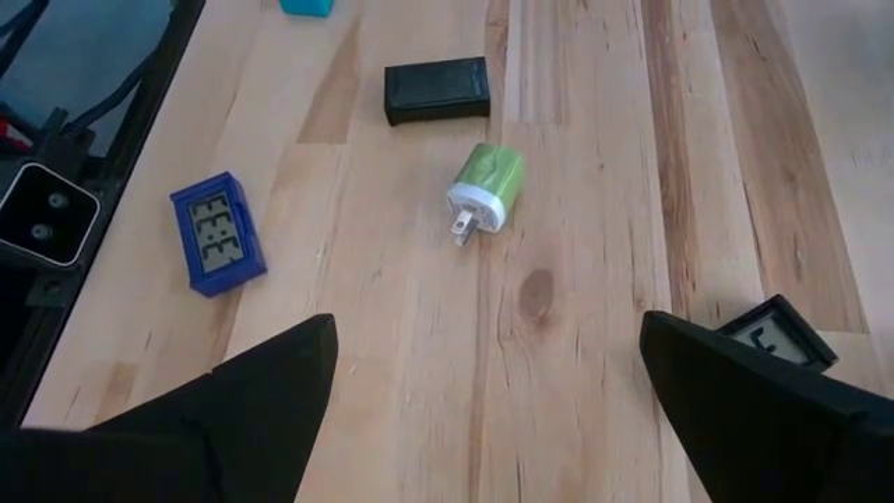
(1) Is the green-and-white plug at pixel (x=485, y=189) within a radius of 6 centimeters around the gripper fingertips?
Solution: no
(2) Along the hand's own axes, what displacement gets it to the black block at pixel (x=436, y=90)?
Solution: left 2.2 centimeters; up 5.1 centimeters; forward 18.7 centimeters
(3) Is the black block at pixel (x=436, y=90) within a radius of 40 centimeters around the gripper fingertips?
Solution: yes
